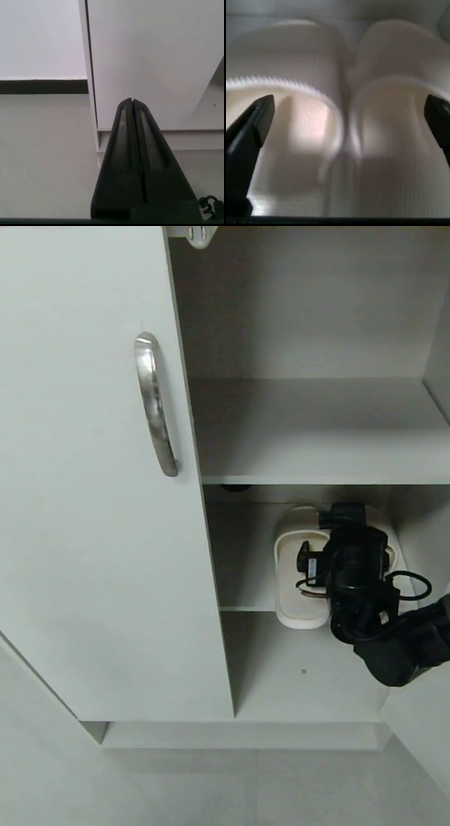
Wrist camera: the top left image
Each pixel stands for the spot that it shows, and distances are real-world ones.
**Q: distance between pixel x=223, y=100 and pixel x=21, y=143? Round it.**
65 centimeters

**the depth at pixel x=6, y=162? Round it.**
63 centimeters

**Can you tell if pixel x=31, y=107 is closer to the camera than pixel x=223, y=100?**
No

**Checking: how far is pixel x=18, y=154 from my camera right now? Round it.**
64 centimeters

**Tell me the distance between pixel x=6, y=162 and pixel x=18, y=154. Round it.**
4 centimeters

**Along the viewing direction, how far away is pixel x=24, y=60? Round it.**
69 centimeters

**What's the length of the vector from pixel x=24, y=60 to pixel x=30, y=67? Round it.**
3 centimeters

